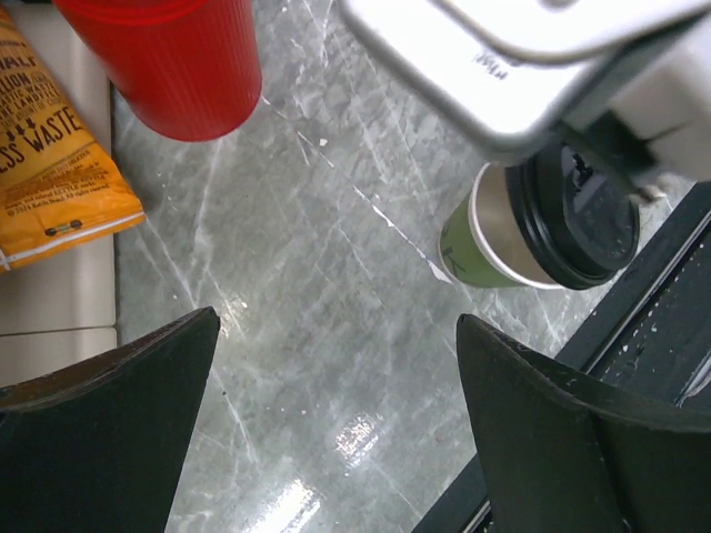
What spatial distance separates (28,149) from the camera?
0.258 m

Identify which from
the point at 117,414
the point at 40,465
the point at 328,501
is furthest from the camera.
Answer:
the point at 328,501

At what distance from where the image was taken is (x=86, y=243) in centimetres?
28.1

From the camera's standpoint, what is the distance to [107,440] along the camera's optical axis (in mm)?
83

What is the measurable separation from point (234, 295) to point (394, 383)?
13.7 cm

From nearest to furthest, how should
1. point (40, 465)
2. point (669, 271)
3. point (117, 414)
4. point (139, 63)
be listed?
point (40, 465) < point (117, 414) < point (139, 63) < point (669, 271)

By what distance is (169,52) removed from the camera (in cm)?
23.3

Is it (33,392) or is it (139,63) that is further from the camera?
(139,63)

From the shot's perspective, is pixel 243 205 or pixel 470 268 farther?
pixel 243 205

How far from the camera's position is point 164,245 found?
0.322 metres

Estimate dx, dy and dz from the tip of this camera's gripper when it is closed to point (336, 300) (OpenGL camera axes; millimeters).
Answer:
(-8, -6, -184)

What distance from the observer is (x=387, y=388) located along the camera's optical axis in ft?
1.079

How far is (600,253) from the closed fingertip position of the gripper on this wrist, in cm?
13.6

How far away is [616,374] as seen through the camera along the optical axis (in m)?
0.353

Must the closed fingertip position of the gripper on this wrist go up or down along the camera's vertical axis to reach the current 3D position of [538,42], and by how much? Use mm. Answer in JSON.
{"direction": "up", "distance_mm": 48}

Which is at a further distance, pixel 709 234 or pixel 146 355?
pixel 709 234

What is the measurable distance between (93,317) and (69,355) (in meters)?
0.028

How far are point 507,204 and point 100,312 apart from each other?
26.2 centimetres

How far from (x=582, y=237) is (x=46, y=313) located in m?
0.316

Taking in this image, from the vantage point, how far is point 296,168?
34.4cm

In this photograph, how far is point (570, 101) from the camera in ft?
0.198

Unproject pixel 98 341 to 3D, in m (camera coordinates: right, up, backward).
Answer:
(-0.167, -0.047, -0.282)

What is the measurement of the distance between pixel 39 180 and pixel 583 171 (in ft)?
0.997

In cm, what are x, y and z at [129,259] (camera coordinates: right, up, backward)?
(-16.5, 0.7, -31.7)

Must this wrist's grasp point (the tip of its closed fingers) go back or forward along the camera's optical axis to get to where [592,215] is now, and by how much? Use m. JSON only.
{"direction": "forward", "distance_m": 0.058}

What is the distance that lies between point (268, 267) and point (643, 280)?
1.045 feet

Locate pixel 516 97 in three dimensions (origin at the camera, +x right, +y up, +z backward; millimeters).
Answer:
(23, 25, -62)
